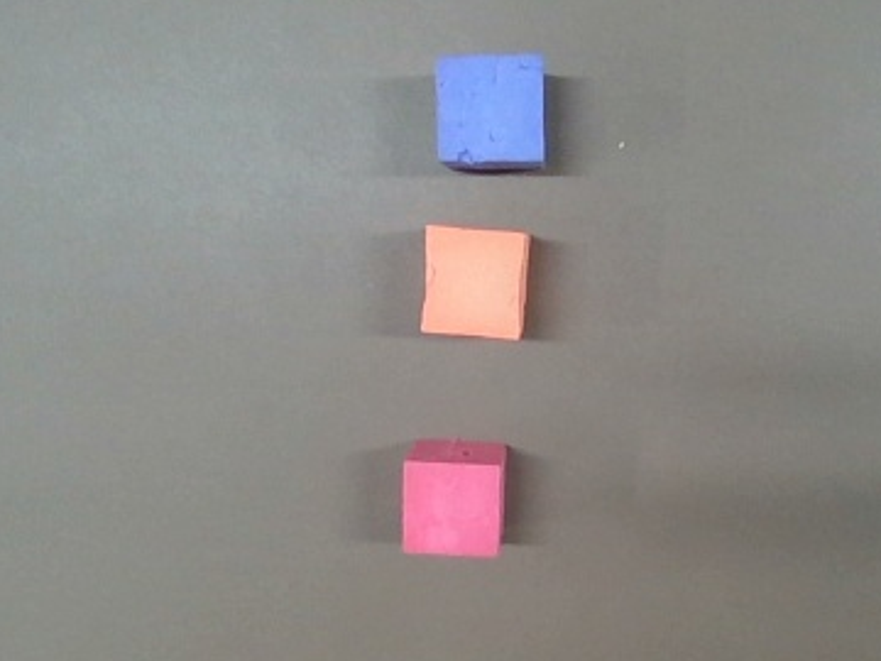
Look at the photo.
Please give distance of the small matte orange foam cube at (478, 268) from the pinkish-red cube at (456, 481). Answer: ~130 millimeters
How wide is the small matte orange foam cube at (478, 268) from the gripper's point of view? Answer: ~59 millimeters
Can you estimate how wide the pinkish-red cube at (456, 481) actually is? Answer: ~60 millimeters
